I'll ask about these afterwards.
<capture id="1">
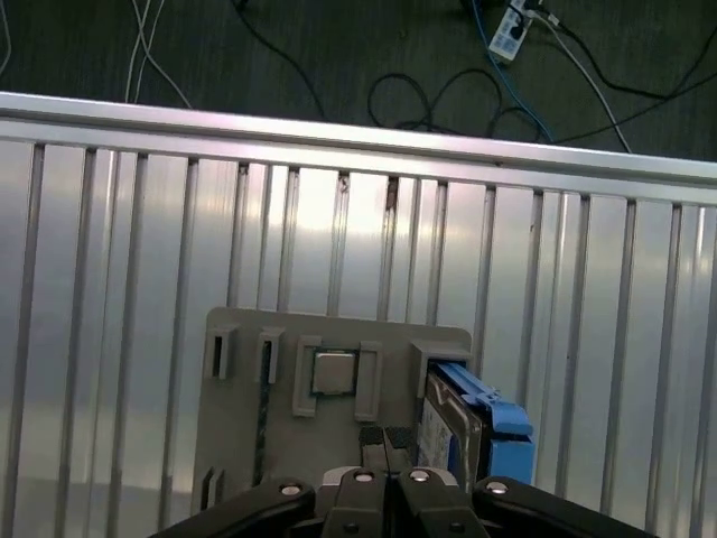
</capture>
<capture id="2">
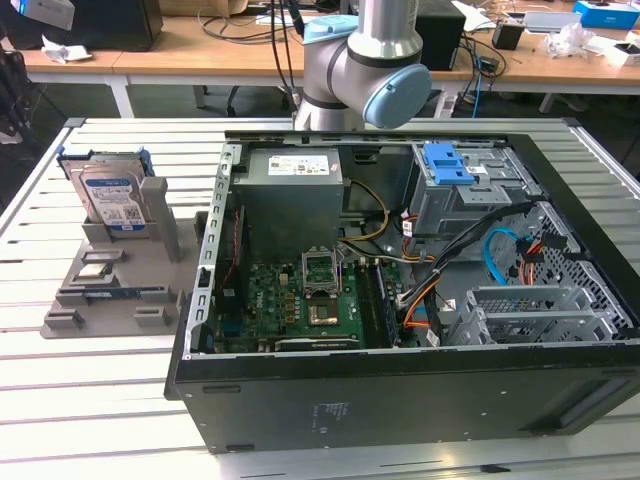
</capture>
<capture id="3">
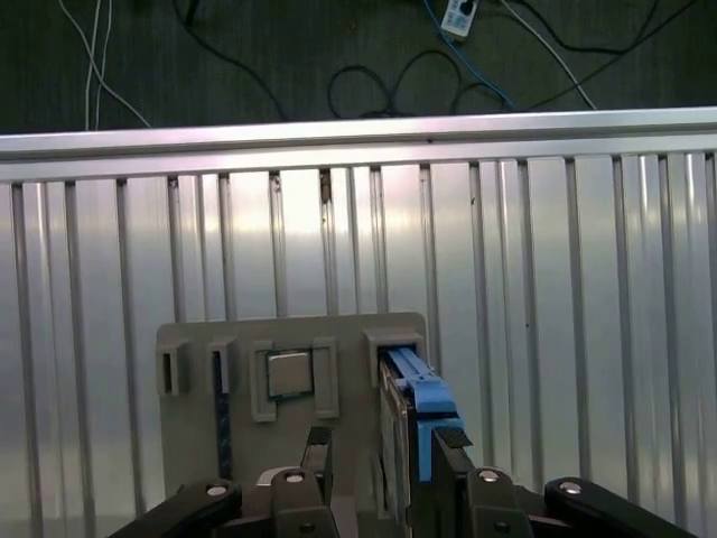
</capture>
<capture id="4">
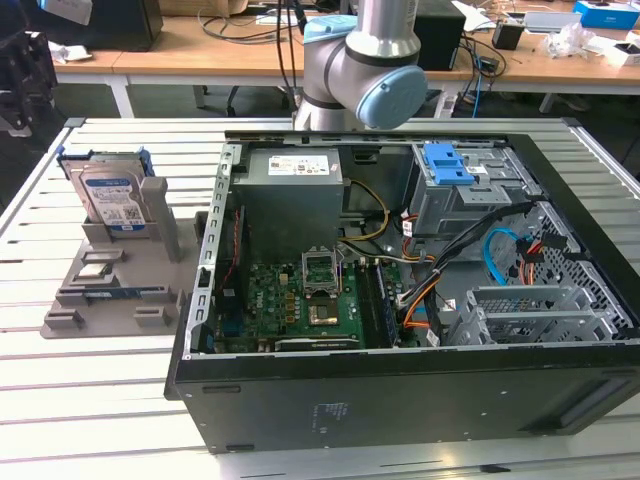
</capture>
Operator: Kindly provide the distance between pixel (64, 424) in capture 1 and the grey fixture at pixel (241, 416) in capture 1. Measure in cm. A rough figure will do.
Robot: about 14 centimetres
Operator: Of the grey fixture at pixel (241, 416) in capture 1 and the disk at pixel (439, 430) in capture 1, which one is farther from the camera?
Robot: the grey fixture
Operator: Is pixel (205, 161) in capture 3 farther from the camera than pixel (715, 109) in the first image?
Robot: no
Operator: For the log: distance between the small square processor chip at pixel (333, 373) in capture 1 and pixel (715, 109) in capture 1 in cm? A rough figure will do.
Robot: about 149 centimetres
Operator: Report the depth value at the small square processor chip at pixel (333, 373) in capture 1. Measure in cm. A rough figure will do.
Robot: about 34 centimetres
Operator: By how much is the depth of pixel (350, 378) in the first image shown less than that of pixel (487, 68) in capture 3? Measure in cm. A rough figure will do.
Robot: 87 centimetres
